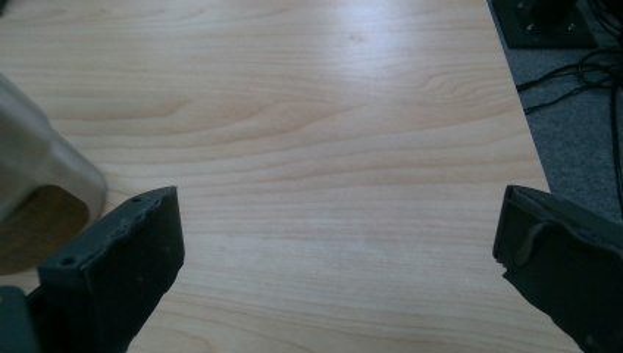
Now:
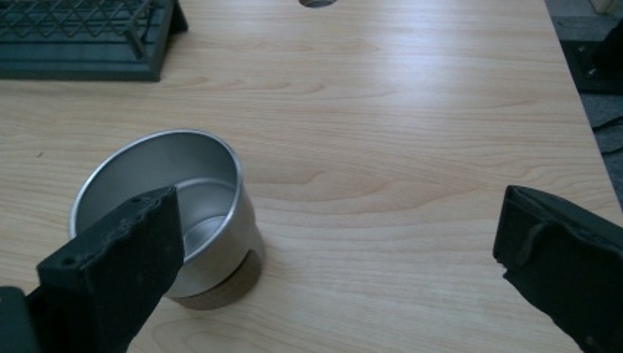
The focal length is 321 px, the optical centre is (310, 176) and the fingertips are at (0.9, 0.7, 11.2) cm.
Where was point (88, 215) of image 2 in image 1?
out of view
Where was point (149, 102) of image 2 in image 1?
out of view
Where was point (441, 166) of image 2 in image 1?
[330, 83]
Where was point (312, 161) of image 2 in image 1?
[178, 90]
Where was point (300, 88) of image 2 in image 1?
[176, 14]
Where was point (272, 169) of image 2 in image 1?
[129, 104]
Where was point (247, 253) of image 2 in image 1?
[41, 187]
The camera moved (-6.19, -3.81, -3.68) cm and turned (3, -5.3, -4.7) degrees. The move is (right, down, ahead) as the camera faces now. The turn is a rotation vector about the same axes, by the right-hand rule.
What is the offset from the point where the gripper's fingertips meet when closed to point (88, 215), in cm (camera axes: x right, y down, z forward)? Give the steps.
Same point in image 1: out of view, so can't triangulate
Estimated depth ~ 14.8 cm
Right of the camera ~ -10.4 cm
Down from the camera ~ 1.8 cm
Offset = (right, down, depth) - fingertips = (-10.4, 1.8, 14.8) - (0.9, 0.7, 11.2) = (-11.3, 1.1, 3.6) cm
Between the fingers? no
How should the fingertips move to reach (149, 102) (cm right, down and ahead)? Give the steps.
Same point in image 1: out of view, so can't triangulate
Estimated depth ~ 30.9 cm
Right of the camera ~ -15.7 cm
Down from the camera ~ -7.2 cm
Offset = (right, down, depth) - fingertips = (-15.7, -7.2, 30.9) - (0.9, 0.7, 11.2) = (-16.6, -7.9, 19.7) cm
Between the fingers? no
